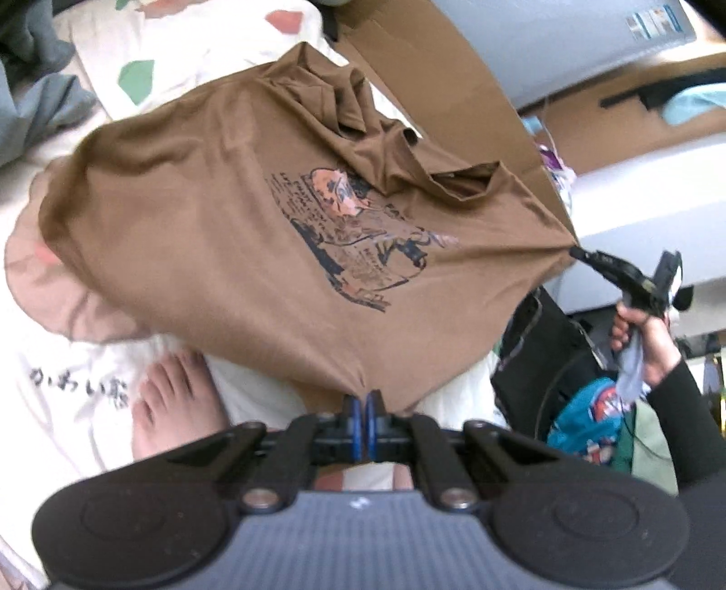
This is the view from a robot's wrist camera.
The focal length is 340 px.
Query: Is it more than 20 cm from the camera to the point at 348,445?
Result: No
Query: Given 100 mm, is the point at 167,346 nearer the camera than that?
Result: No
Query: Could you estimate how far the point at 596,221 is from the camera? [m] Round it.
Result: About 0.69 m from the camera.
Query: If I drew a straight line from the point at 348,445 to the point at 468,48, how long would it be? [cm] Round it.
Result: 77 cm or so.
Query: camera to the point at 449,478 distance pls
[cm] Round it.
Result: Somewhere near 6 cm.
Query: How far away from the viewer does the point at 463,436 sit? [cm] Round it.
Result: That's 9 cm.
